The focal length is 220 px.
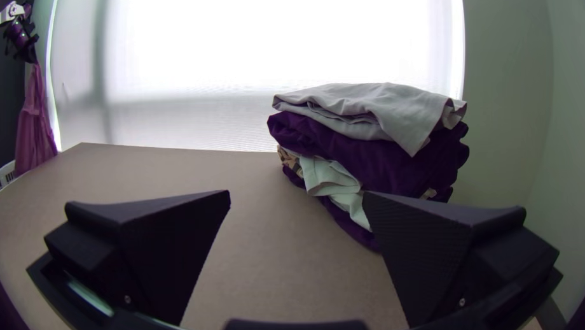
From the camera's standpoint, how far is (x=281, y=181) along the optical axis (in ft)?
1.408

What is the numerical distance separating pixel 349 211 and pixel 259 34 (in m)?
0.524

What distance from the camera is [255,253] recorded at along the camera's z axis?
25.4cm

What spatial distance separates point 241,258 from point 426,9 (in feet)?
2.721

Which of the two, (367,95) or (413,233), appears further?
(367,95)

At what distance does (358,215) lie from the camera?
279mm

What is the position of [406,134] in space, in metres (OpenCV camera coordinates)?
(0.121, -0.030, 0.209)

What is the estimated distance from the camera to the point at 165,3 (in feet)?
1.545

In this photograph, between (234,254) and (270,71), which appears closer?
(234,254)

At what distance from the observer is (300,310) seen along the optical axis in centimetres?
18.1

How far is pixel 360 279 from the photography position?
0.702 ft

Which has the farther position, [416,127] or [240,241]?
[240,241]

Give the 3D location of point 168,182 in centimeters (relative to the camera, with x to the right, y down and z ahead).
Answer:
(-25.8, 4.2, 40.2)

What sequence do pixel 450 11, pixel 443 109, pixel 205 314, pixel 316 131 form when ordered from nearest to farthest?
pixel 205 314, pixel 443 109, pixel 316 131, pixel 450 11

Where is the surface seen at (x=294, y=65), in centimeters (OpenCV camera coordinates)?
(0.5, -28.1, 57.4)

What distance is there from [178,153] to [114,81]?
44.2 centimetres

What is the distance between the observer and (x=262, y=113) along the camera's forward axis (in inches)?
24.79

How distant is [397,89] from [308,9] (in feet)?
1.431

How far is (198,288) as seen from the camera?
0.194 metres

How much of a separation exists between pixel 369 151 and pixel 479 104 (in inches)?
27.11

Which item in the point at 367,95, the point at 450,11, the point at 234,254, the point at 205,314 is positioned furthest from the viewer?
the point at 450,11

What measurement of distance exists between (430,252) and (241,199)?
13.39 inches

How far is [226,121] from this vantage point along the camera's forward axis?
0.638m
